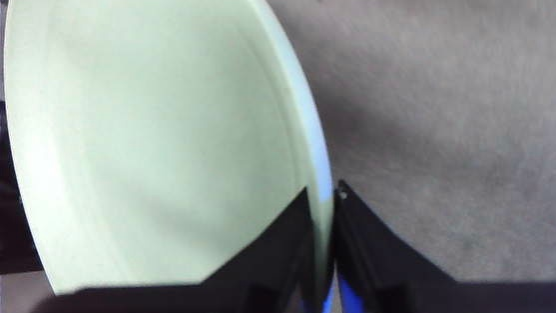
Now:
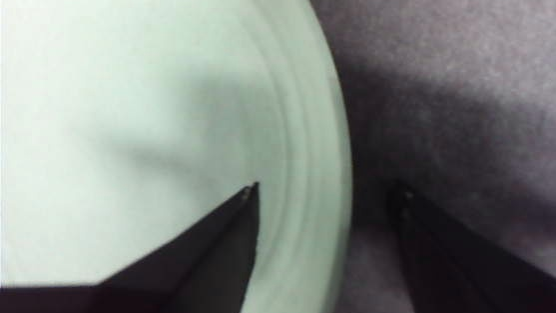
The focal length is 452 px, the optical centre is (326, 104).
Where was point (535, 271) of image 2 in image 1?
on the gripper
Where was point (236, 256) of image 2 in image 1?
on the gripper
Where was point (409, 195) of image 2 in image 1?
on the gripper
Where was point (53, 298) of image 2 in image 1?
on the gripper
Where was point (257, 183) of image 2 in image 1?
on the gripper
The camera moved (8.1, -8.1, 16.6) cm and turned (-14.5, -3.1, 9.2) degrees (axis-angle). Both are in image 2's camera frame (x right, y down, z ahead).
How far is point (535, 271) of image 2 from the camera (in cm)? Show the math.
Match in image 1: it moves with the camera, so can't triangulate
Depth by eye ≈ 8.3 cm
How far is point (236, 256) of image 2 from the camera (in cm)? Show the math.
Match in image 1: it moves with the camera, so can't triangulate
Depth by eye ≈ 10.6 cm
